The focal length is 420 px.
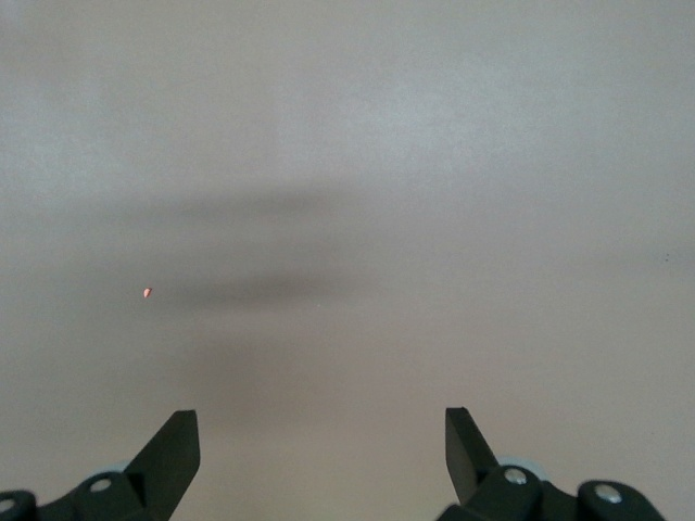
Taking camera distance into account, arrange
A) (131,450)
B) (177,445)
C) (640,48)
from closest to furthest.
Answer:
1. (177,445)
2. (640,48)
3. (131,450)

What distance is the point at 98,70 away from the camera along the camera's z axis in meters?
0.483

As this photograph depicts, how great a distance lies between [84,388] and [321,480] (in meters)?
0.360

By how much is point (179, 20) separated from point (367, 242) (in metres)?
0.331

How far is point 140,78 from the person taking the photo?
0.484 meters

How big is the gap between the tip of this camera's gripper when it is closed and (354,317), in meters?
0.382

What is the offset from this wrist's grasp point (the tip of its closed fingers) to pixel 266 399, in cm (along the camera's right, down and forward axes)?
(-10.4, 13.0, 41.3)

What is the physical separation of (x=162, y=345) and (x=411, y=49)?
0.485m

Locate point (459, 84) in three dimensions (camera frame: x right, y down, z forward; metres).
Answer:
(0.124, -0.202, 0.475)

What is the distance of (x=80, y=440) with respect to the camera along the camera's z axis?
0.601 meters

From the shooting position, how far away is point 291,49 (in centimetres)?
47.2

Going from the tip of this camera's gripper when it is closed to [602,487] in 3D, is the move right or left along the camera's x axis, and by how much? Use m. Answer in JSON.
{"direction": "right", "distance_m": 0.070}

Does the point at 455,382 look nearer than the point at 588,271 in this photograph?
No

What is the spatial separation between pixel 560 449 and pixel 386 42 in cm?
58.0

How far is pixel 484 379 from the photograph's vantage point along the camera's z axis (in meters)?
0.560

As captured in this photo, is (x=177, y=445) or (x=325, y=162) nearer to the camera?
(x=177, y=445)

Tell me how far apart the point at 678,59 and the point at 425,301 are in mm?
391

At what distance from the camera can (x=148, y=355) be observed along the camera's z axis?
0.567m

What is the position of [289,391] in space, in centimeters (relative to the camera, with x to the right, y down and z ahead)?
(-8.3, 17.6, 57.2)

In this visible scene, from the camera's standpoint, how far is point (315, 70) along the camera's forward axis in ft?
1.561

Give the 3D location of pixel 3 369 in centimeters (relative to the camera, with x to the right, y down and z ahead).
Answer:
(-48.1, 14.9, 57.8)

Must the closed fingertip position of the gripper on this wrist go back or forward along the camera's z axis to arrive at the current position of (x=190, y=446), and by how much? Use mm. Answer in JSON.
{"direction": "back", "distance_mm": 21}

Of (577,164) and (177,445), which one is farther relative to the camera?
(577,164)

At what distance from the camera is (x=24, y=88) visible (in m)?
0.490

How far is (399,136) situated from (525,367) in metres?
0.342

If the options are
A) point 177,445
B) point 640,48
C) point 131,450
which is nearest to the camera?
point 177,445

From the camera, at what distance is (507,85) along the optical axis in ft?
1.554
